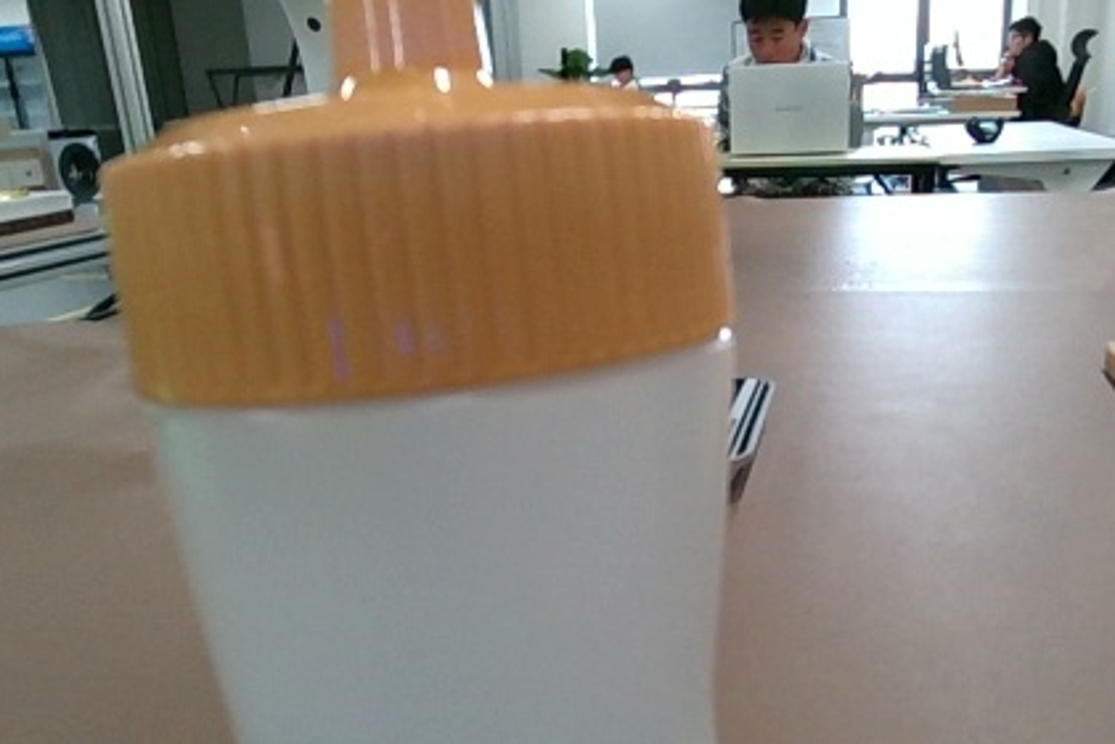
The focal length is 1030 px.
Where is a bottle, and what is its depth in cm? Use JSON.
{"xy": [425, 292], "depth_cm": 8.0}
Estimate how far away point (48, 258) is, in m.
1.680
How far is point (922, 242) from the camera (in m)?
1.183
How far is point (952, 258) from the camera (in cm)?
107.7
